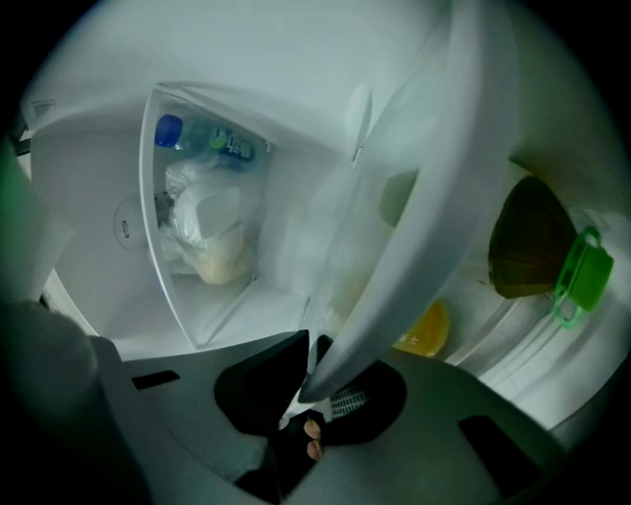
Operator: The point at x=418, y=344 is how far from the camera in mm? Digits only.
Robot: 139
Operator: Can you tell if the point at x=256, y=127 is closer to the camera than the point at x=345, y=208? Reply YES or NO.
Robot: YES
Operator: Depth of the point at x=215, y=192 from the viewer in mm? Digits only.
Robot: 205
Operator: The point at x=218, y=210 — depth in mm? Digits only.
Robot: 225
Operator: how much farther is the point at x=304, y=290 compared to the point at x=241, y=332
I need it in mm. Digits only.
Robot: 158
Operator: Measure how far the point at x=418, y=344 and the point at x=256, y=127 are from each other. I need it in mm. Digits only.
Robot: 391
